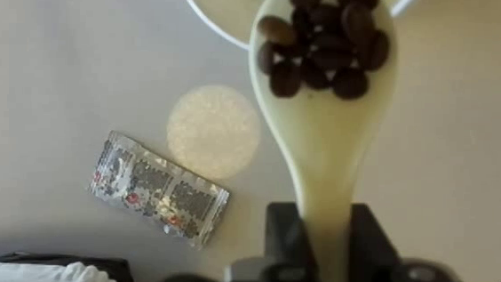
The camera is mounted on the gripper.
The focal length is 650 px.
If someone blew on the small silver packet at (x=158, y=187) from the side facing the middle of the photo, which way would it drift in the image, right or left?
left
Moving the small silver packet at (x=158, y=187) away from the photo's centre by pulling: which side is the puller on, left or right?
left
